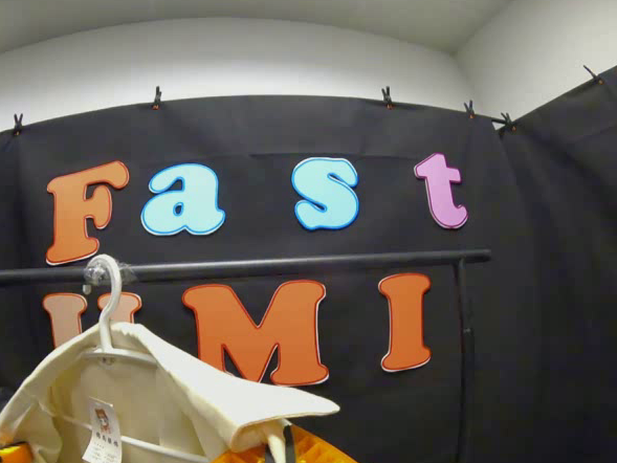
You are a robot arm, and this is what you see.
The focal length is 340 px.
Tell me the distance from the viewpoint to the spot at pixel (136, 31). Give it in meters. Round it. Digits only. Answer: 1.25
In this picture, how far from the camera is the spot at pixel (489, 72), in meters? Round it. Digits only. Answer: 1.68
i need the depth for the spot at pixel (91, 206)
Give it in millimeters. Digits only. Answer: 875
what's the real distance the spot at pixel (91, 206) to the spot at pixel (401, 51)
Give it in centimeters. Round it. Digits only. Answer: 188
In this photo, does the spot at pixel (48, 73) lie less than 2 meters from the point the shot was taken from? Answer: yes
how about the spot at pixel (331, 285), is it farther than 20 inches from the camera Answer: yes
